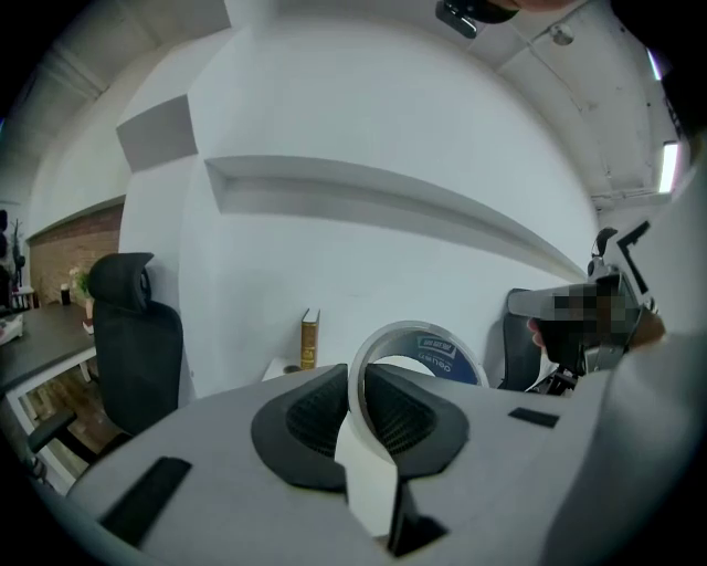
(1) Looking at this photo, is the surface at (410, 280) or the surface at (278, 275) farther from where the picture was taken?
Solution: surface at (410, 280)
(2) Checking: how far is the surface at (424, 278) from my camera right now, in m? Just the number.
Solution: 0.701
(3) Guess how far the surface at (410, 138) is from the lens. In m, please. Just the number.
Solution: 0.460
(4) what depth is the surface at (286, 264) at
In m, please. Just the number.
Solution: 0.592
